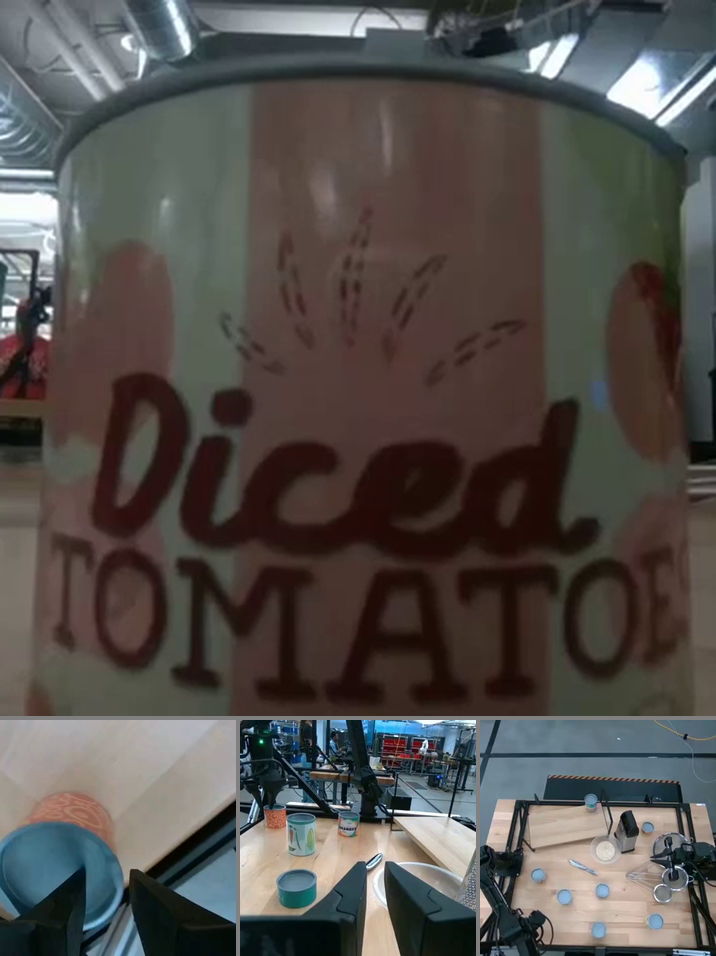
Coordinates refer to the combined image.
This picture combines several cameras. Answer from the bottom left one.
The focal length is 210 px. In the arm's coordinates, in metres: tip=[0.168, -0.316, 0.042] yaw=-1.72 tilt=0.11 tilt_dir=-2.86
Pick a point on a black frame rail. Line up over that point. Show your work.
Black frame rail: pixel (203, 844)
Going straight down, the gripper lands at: (106, 876)
Gap right in the picture ≈ 0.077 m
Gap up in the picture ≈ -0.006 m (measured parallel to the ground, though from here the point appears above the landing spot)
Picture right, in the arm's axes = (cos(yaw), sin(yaw)) = (cos(-1.72), sin(-1.72)) = (-0.149, -0.989)
Picture up, in the arm's axes = (-sin(yaw), cos(yaw)) = (0.989, -0.149)
Move = gap right * picture right + gap up * picture up = 0.077 * (-0.149, -0.989) + (-0.006) * (0.989, -0.149) = (-0.017, -0.075) m
New position = tip + move = (0.168, -0.316) + (-0.017, -0.075) = (0.151, -0.391) m
Length of the move = sqrt((-0.017)^2 + (-0.075)^2) = 0.077 m
Already lined up (within 0.02 m)? 0.077 >= 0.02, so no
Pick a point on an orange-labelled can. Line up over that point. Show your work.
Orange-labelled can: pixel (65, 844)
Going straight down, the gripper lands at: (106, 876)
Gap right in the picture ≈ -0.021 m
Gap up in the picture ≈ 0.017 m
Picture right, in the arm's axes = (cos(yaw), sin(yaw)) = (cos(-1.72), sin(-1.72)) = (-0.149, -0.989)
Picture up, in the arm's axes = (-sin(yaw), cos(yaw)) = (0.989, -0.149)
Move = gap right * picture right + gap up * picture up = -0.021 * (-0.149, -0.989) + 0.017 * (0.989, -0.149) = (0.020, 0.018) m
New position = tip + move = (0.168, -0.316) + (0.020, 0.018) = (0.188, -0.298) m
Length of the move = sqrt(0.020^2 + 0.018^2) = 0.027 m
Already lined up (within 0.02 m)? 0.027 >= 0.02, so no
